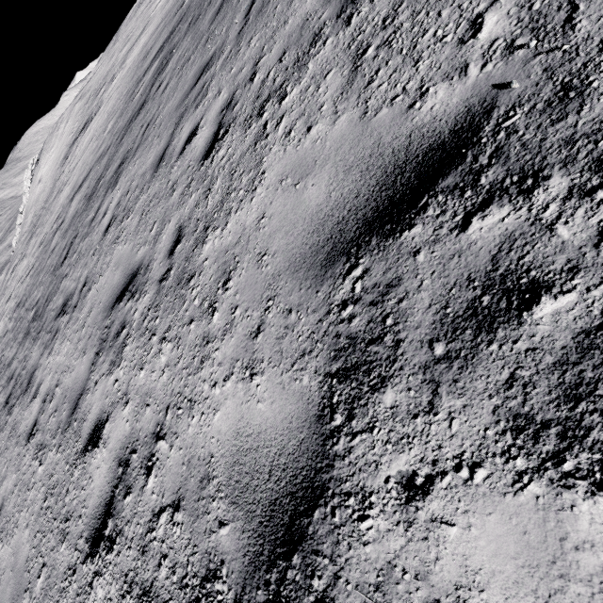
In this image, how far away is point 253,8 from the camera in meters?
4.57

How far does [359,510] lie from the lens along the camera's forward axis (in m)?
1.22

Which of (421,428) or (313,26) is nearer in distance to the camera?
(421,428)

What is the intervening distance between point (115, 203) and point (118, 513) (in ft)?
21.0

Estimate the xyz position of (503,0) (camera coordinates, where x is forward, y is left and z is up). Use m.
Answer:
(1.52, -1.02, 1.52)

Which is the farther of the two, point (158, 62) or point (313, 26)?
point (158, 62)

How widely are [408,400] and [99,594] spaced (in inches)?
115

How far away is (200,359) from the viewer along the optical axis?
2.37 m

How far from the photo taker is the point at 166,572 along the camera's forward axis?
6.16ft

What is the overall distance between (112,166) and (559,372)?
11182 millimetres

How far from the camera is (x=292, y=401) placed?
1617 mm

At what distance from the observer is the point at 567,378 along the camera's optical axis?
923 millimetres

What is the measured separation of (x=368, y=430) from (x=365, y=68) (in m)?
2.35

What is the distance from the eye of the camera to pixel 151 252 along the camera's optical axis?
403cm

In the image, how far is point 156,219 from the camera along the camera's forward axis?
171 inches

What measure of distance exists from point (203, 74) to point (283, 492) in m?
6.52

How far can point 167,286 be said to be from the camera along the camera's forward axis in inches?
129

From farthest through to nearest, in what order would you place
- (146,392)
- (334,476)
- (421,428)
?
(146,392)
(334,476)
(421,428)

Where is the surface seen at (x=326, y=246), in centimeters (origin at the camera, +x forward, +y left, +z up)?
(182, -15, 33)

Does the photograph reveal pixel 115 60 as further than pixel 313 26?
Yes

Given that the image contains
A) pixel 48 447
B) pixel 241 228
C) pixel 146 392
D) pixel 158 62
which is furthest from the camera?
pixel 158 62

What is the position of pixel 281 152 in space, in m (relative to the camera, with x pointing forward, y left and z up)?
(2.54, 0.17, 1.26)

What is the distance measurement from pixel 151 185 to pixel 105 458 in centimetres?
425
